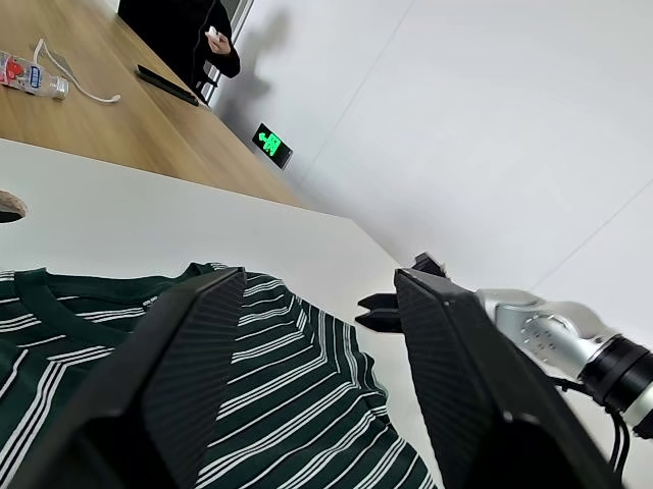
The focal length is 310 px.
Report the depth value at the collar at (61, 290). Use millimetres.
217 mm.

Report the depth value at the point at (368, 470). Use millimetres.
253 mm.

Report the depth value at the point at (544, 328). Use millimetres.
310 mm.

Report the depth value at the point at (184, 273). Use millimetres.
315 mm.

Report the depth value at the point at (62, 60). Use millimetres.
544 mm.

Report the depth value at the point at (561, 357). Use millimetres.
301 mm.

